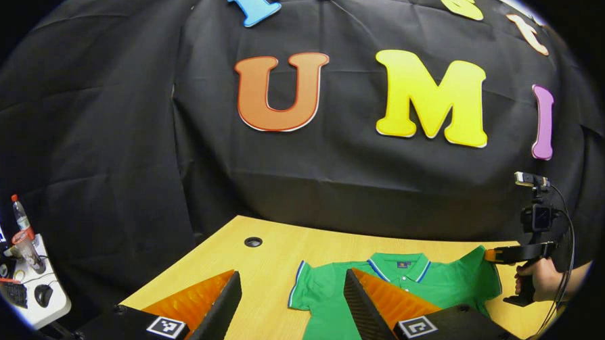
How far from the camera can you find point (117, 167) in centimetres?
49.4

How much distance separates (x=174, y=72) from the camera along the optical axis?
61.4cm

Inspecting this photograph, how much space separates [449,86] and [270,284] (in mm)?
717

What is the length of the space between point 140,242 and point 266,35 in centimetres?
92.0

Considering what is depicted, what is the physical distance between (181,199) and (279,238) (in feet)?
1.311

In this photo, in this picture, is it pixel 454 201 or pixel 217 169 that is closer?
pixel 454 201

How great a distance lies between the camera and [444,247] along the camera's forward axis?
19.57 inches

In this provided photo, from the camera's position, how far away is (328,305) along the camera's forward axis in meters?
0.329

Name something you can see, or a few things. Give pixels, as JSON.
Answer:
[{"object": "thin black cable", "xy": [572, 247]}]

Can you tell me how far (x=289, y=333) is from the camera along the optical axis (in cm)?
25.4

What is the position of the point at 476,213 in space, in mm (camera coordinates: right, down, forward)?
(536, 135, 495)

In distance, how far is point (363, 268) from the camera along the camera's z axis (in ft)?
1.464

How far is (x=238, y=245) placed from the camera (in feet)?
1.747

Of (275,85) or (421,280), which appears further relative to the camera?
(275,85)

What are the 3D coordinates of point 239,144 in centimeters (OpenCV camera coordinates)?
(-20.0, -9.5, 66.3)

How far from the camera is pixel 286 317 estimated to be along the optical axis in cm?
29.3

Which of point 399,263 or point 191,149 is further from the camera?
point 191,149

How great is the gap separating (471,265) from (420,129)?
0.415 meters
